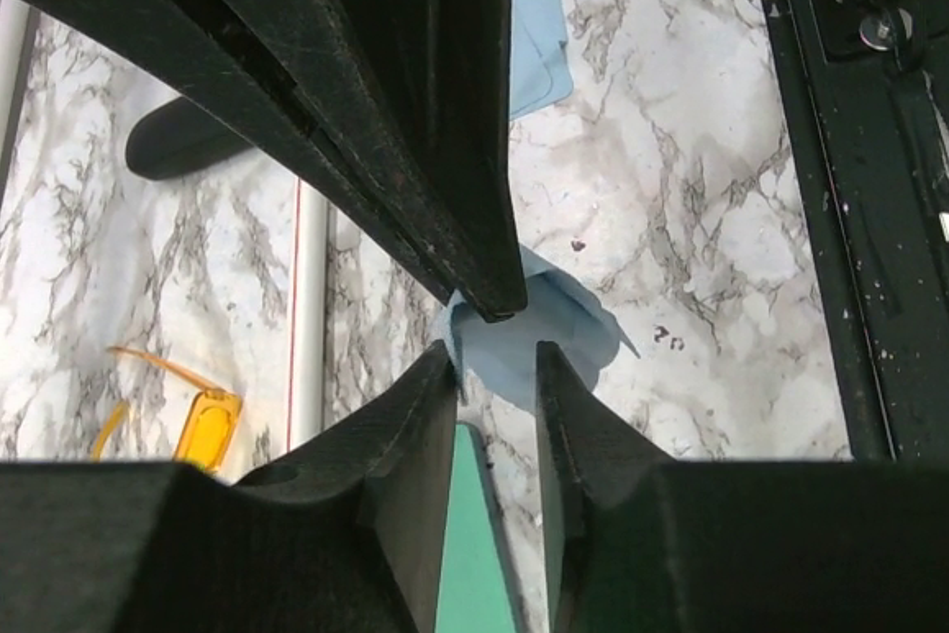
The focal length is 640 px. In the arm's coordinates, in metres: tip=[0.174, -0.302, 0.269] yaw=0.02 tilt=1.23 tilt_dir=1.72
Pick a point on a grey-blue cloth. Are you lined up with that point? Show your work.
Grey-blue cloth: at (564, 315)
Spot straight below the gripper: (496, 356)
Gap right in the picture ≈ 0.014 m
Gap up in the picture ≈ 0.011 m
Picture right, in the arm's axes = (cos(yaw), sin(yaw)) = (cos(0.02), sin(0.02)) = (1.000, 0.020)
Picture up, in the arm's axes = (-sin(yaw), cos(yaw)) = (-0.020, 1.000)
Move = gap right × picture right + gap up × picture up = 0.014 × (1.000, 0.020) + 0.011 × (-0.020, 1.000) = (0.014, 0.011) m
Target = tip + move = (0.174, -0.302) + (0.014, 0.011) = (0.188, -0.291) m
Distance to move = √(0.014² + 0.011²) = 0.018 m
Lined up (within 0.02 m)? 0.018 < 0.02, so yes
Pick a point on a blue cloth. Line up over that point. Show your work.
Blue cloth: at (540, 79)
Spot straight below the gripper: (496, 356)
Gap right in the picture ≈ -0.066 m, ignoring height (the point only appears right of the landing spot because of the viewpoint)
Gap up in the picture ≈ 0.254 m
Picture right, in the arm's axes = (cos(yaw), sin(yaw)) = (cos(0.02), sin(0.02)) = (1.000, 0.020)
Picture up, in the arm's axes = (-sin(yaw), cos(yaw)) = (-0.020, 1.000)
Move = gap right × picture right + gap up × picture up = -0.066 × (1.000, 0.020) + 0.254 × (-0.020, 1.000) = (-0.071, 0.253) m
Target = tip + move = (0.174, -0.302) + (-0.071, 0.253) = (0.103, -0.049) m
Distance to move = √((-0.071)² + 0.253²) = 0.263 m
Already lined up (within 0.02 m)? 0.263 ≥ 0.02, so no
